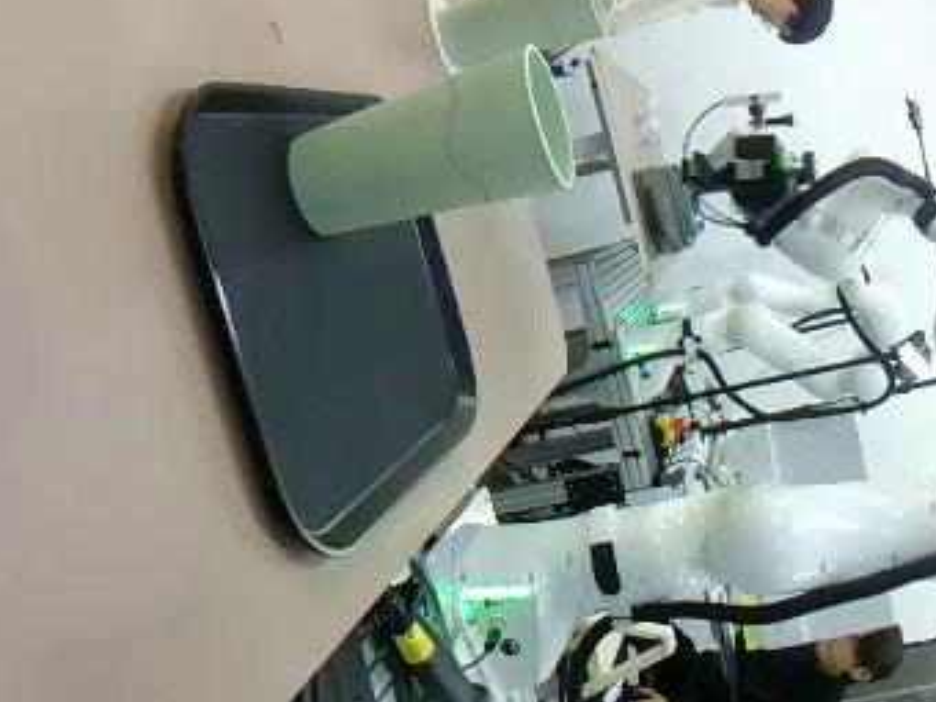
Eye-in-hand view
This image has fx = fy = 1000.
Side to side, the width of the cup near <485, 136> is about seven centimetres.
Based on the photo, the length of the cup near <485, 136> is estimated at sixteen centimetres.
